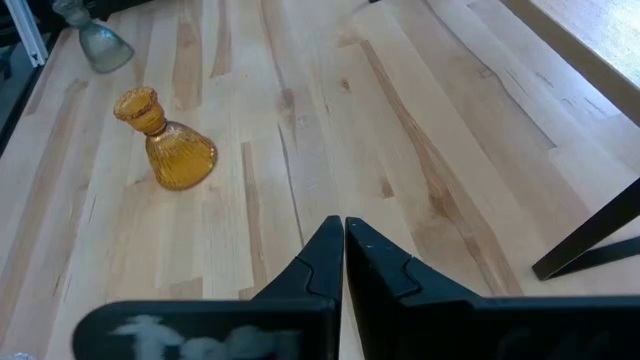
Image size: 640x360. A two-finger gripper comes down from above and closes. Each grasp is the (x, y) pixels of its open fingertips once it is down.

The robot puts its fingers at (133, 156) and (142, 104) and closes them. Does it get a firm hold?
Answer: Yes

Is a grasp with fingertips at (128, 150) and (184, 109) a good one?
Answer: Yes

